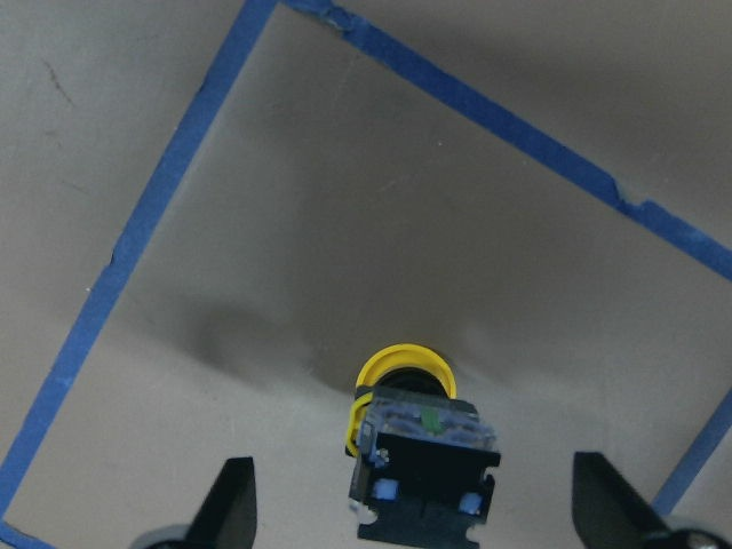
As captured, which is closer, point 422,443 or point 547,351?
point 422,443

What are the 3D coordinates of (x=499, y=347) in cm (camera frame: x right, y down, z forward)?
(5.2, 2.8, 21.0)

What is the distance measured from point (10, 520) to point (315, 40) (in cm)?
22.6

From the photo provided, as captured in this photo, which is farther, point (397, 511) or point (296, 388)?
point (296, 388)

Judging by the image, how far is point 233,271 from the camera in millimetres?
204

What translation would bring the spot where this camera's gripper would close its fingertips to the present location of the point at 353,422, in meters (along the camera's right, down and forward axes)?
(-0.017, -0.011, 0.010)

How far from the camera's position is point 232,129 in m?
0.197

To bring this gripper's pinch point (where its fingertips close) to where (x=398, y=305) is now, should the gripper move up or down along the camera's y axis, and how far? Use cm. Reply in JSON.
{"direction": "up", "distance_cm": 4.6}

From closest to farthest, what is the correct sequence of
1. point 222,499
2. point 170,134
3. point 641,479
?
point 222,499 → point 170,134 → point 641,479

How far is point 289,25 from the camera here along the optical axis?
19.2cm

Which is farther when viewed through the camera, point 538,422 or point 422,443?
point 538,422

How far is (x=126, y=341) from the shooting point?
0.677 feet

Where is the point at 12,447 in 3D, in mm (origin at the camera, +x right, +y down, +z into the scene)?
(-143, 68, 211)

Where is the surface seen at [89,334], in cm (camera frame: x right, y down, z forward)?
(-10.8, 2.2, 20.5)

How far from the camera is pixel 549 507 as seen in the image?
220 millimetres

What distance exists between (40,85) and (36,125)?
1.5cm

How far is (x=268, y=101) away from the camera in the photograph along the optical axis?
0.642ft

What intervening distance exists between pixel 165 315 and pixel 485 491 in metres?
0.135

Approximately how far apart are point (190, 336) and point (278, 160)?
7.6cm

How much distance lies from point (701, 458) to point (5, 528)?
11.35 inches

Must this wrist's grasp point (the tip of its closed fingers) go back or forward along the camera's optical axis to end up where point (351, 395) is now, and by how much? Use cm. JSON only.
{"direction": "forward", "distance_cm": 5.1}

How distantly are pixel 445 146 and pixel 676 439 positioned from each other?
0.153m

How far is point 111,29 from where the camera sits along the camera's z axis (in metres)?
0.191

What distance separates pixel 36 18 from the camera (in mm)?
190

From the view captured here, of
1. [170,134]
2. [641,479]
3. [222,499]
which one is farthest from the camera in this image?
[641,479]

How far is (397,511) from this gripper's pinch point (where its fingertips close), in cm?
2.4

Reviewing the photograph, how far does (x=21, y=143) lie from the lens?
0.641 ft
